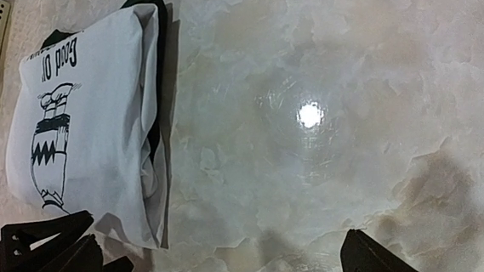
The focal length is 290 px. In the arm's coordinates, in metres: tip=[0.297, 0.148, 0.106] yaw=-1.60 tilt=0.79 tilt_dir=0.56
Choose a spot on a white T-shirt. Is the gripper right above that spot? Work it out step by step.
White T-shirt: pixel (78, 149)
Where the gripper would land: (295, 210)
Offset right in the image: about -0.174 m
Offset up in the image: about 0.045 m
Image right, in the arm's axes = (cos(yaw), sin(yaw)) = (cos(-1.60), sin(-1.60)) = (-0.029, -1.000)
Image up, in the arm's axes = (-sin(yaw), cos(yaw)) = (1.000, -0.029)
Move = offset right * image right + offset up * image up = -0.174 * (-0.029, -1.000) + 0.045 * (1.000, -0.029) = (0.050, 0.173) m
New position = tip + move = (0.297, 0.148) + (0.050, 0.173) = (0.347, 0.321) m
Length of the move = sqrt(0.050^2 + 0.173^2) = 0.180 m
Lined up (within 0.02 m)? 0.180 >= 0.02, so no
